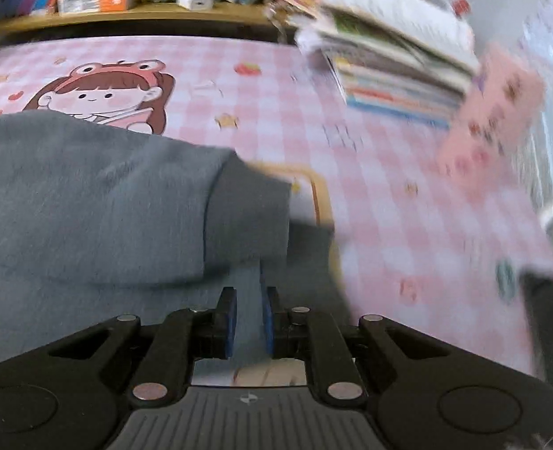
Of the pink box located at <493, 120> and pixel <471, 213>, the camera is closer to the pink box located at <493, 120>.
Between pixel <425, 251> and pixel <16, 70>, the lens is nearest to pixel <425, 251>.
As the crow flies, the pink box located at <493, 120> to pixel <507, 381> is 12.2 inches.
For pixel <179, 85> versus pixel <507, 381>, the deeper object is pixel <179, 85>.
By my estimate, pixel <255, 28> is 20.6 inches from the camera.
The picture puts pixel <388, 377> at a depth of 2.6 inches.
